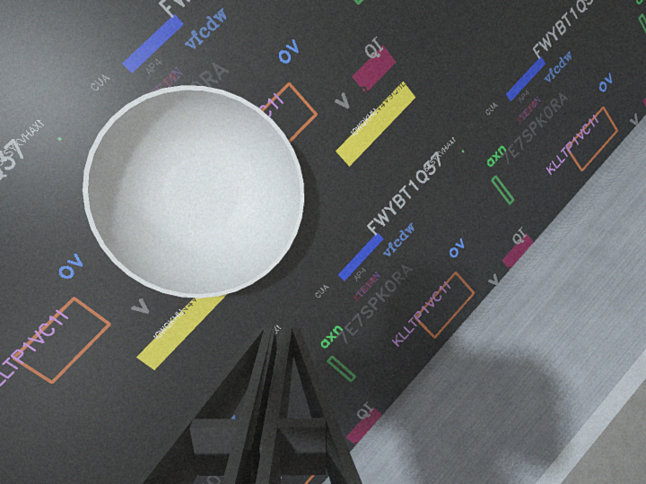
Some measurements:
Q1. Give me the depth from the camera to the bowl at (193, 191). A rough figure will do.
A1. It's roughly 33 cm from the lens.

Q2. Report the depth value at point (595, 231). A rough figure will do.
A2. About 41 cm from the camera.

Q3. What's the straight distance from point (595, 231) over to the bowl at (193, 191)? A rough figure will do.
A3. That's roughly 39 cm.

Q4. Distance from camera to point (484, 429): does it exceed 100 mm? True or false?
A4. True

